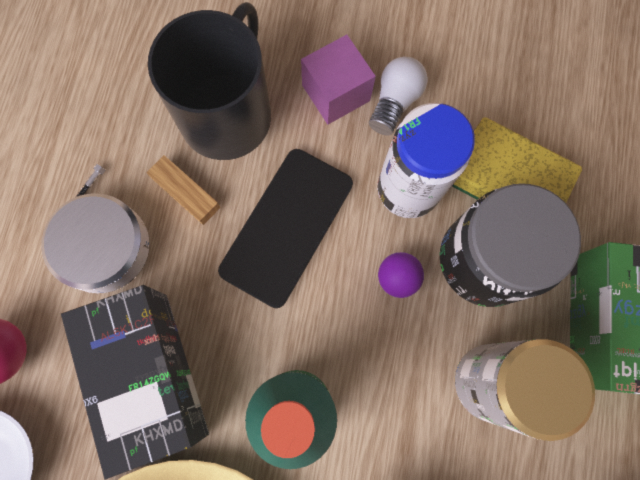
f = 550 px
Depth comparison of the jar near column 510, row 246 and pixel column 203, row 88: the farther is pixel column 203, row 88.
Depth comparison of the box near column 134, row 379 and the bottle near column 291, row 420: the farther is the box.
Depth comparison of the can near column 95, row 243 and pixel column 488, row 397: the farther is the can near column 95, row 243.
Depth comparison of pixel column 115, row 382 and pixel column 203, row 188: the farther is pixel column 203, row 188.
The distance from the camera to pixel column 448, row 123 is 15.9 inches.
In this image, the depth of pixel column 93, row 354 is roughly 16.4 inches.
The camera sees pixel column 508, row 241 at a depth of 16.2 inches.
The distance of the box near column 134, row 379 from pixel column 115, row 382 is about 0.6 inches.
